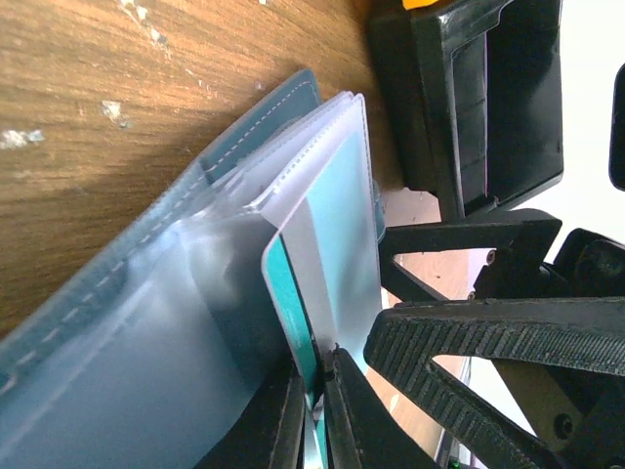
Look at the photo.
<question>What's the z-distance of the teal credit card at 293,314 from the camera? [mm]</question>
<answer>About 72 mm from the camera.</answer>
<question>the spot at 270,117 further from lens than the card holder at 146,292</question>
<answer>yes</answer>
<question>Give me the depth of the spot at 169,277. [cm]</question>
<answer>About 6.4 cm from the camera.</answer>
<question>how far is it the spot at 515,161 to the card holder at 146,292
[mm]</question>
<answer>Just about 206 mm.</answer>
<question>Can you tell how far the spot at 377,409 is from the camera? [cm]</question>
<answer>6.4 cm or so.</answer>
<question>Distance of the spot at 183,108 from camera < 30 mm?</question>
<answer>no</answer>
